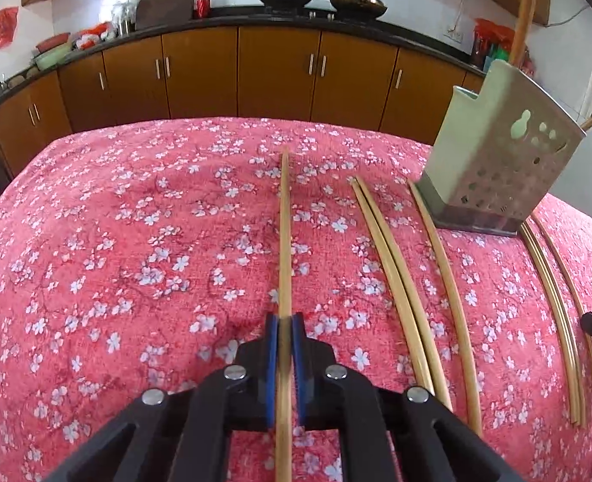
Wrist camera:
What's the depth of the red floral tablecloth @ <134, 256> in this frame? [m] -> 0.140 m
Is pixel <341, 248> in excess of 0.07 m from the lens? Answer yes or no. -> yes
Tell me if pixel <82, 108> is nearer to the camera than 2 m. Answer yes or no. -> yes
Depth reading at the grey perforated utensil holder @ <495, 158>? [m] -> 0.141 m
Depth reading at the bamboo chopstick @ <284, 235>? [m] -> 0.162 m
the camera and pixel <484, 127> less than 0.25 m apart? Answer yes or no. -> yes
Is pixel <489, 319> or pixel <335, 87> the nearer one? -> pixel <489, 319>
